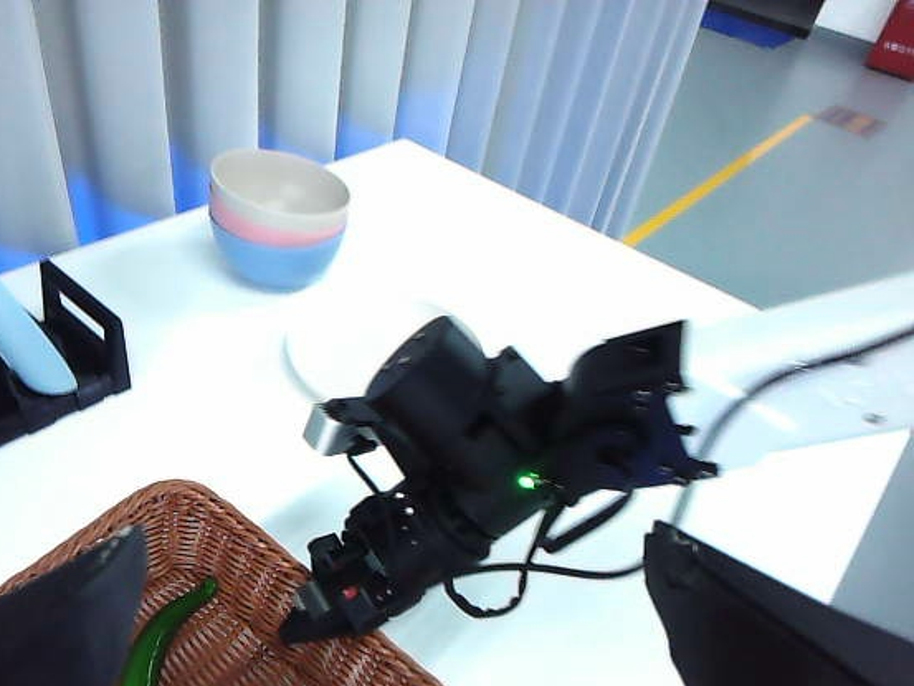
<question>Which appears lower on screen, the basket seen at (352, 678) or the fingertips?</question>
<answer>the basket seen at (352, 678)</answer>
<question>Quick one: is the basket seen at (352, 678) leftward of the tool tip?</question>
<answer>yep</answer>
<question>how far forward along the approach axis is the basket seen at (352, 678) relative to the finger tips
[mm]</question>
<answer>264 millimetres</answer>
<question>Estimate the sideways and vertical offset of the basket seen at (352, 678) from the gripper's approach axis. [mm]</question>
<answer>28 millimetres to the left and 258 millimetres down</answer>
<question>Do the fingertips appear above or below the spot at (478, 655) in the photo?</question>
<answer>above</answer>
